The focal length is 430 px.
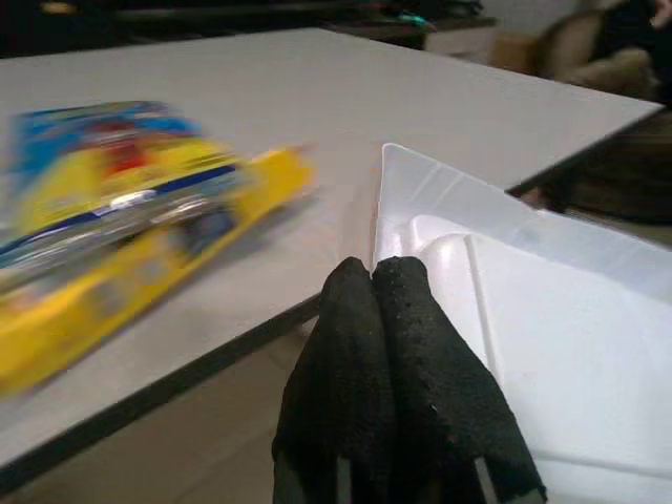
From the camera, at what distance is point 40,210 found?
0.175 meters

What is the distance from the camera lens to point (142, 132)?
9.00 inches

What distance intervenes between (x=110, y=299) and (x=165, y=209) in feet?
0.151

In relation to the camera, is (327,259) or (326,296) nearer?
(326,296)

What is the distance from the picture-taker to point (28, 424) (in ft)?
0.522

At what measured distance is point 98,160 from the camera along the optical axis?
0.203 metres

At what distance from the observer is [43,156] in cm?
20.0

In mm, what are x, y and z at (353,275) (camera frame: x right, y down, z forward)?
(3, 5, 83)

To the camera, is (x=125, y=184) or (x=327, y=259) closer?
(x=125, y=184)

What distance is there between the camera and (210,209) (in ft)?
0.700

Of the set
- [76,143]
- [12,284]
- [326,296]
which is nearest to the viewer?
[326,296]

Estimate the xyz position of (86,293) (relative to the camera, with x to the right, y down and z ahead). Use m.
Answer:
(-0.105, 0.018, 0.177)

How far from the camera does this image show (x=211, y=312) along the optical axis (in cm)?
21.4

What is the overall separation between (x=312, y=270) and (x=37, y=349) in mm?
132

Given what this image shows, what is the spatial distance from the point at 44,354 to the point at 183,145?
118 millimetres

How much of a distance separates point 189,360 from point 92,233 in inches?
2.65

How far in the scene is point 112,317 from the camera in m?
0.190

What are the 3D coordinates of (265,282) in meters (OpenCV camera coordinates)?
(-0.041, 0.017, 0.235)

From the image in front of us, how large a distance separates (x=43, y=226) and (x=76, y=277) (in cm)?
2.4

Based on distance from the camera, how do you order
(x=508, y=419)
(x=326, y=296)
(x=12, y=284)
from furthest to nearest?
1. (x=12, y=284)
2. (x=326, y=296)
3. (x=508, y=419)

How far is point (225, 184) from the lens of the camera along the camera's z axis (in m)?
0.218

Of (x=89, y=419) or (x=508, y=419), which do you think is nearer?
(x=508, y=419)

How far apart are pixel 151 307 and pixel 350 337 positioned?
0.584 ft
